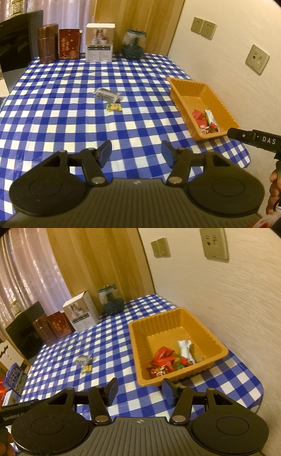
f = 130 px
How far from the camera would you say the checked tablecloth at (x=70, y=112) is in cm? 35.6
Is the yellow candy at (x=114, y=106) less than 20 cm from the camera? nope
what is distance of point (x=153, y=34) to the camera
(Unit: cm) 72.4
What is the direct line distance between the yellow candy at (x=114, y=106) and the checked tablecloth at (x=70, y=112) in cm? 13.6
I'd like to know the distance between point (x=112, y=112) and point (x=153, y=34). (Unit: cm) 61.3
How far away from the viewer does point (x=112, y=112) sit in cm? 39.2
